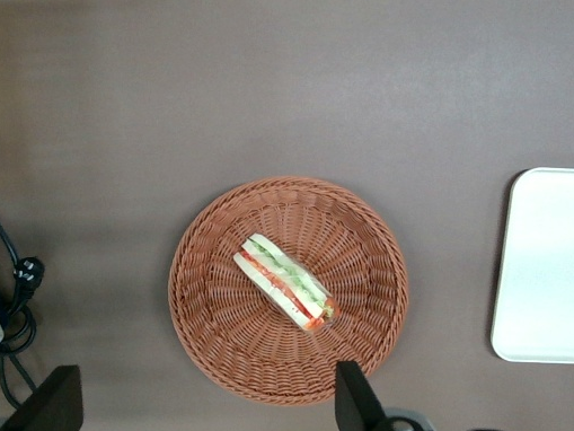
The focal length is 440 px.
* **the tray at column 563, row 267 distance to camera:** 598 millimeters
* **the basket at column 219, row 318 to the tray at column 563, row 267 dist:** 464 millimeters
* **depth separation the sandwich at column 288, row 281 to the basket at column 219, row 318:** 93 millimeters
* **distance camera to the point at column 157, row 320:** 592 millimeters
* **the point at column 127, row 188 distance from viewpoint:** 561 millimeters
